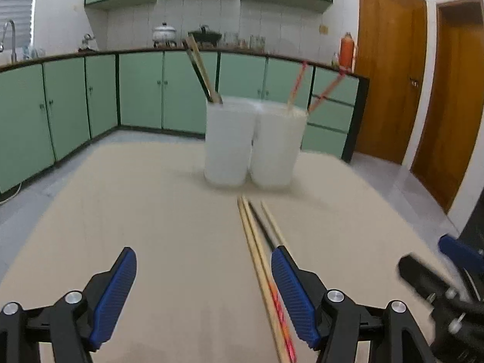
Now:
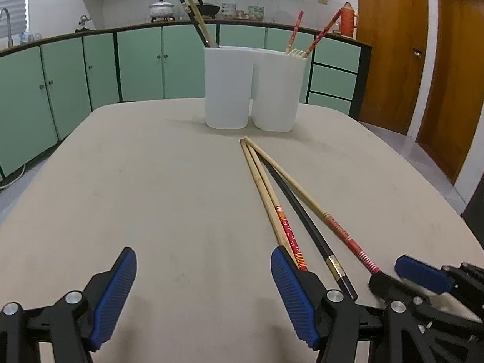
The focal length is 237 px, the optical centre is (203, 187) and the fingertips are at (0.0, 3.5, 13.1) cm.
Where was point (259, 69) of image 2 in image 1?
[260, 125]
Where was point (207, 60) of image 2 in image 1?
[211, 117]
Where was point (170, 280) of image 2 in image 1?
[166, 338]
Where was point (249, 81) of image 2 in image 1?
[250, 135]
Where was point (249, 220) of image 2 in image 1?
[242, 292]
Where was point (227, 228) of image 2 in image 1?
[222, 300]
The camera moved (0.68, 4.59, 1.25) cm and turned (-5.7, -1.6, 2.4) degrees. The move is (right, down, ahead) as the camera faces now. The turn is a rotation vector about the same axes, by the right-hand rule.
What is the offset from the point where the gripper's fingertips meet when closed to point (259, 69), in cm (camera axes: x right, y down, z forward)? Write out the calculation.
Match in image 1: (260, 125)
Lens distortion: too large to triangulate
Estimated depth ≈ 29.0 cm
Right of the camera ≈ 7.7 cm
Down from the camera ≈ -16.2 cm
From the fingertips = (right, down, depth) - fingertips = (7.7, -16.2, 29.0) - (0.0, 3.5, 13.1) = (7.7, -19.7, 15.9) cm
If I closed now, would that point be between the fingertips? no
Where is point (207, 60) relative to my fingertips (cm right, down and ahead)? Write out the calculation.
Match in image 1: (211, 117)
Lens distortion: too large to triangulate
Estimated depth ≈ 29.0 cm
Right of the camera ≈ 0.5 cm
Down from the camera ≈ -17.3 cm
From the fingertips = (right, down, depth) - fingertips = (0.5, -17.3, 29.0) - (0.0, 3.5, 13.1) = (0.5, -20.8, 15.9) cm
If I closed now, would that point be between the fingertips? no
